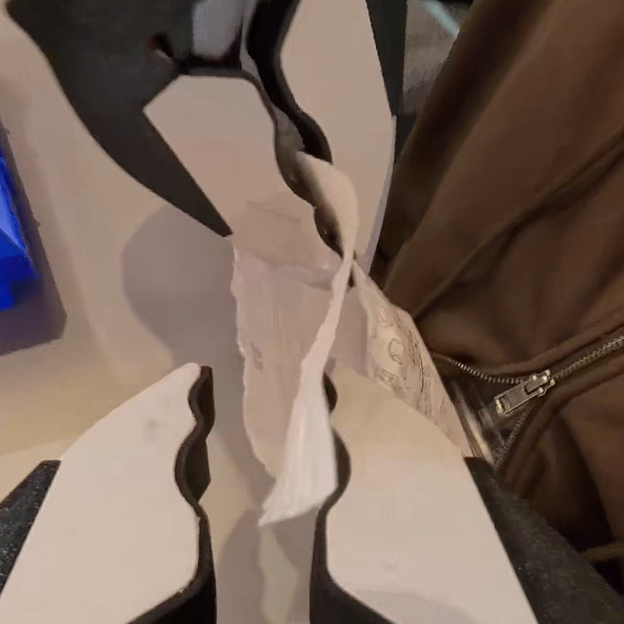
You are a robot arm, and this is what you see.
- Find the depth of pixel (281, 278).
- 18.4 centimeters.
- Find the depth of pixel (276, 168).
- 15.7 centimeters.
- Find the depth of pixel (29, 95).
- 36.7 centimeters.
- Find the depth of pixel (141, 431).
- 9.5 centimeters.
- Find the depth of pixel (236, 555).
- 24.4 centimeters.
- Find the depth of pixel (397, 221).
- 35.8 centimeters.
